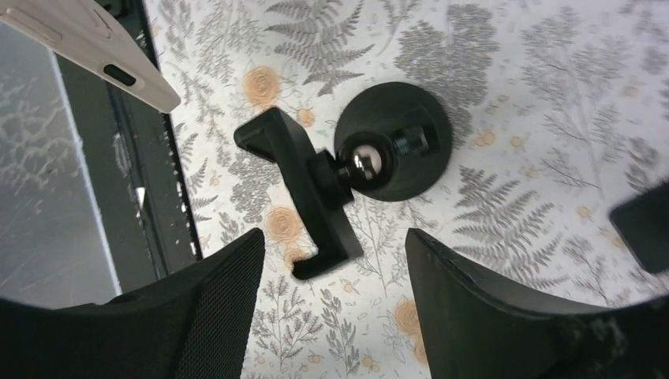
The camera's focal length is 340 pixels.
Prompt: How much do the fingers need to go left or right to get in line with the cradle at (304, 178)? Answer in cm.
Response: left 1.2 cm

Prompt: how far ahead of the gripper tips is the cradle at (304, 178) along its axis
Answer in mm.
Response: 9 mm

